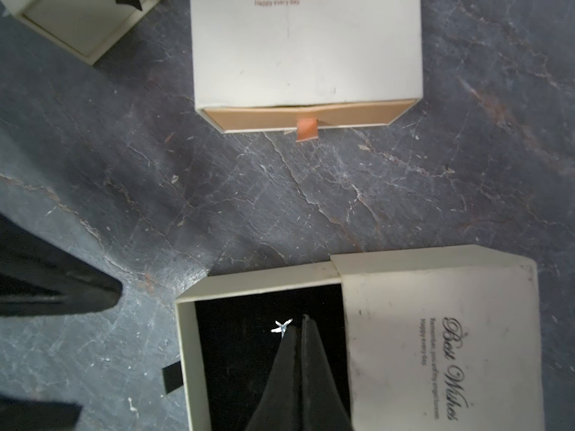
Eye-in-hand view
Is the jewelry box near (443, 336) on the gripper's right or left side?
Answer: Right
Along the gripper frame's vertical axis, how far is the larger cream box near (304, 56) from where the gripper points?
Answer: 10 cm up
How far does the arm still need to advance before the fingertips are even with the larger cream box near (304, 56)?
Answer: 5 cm
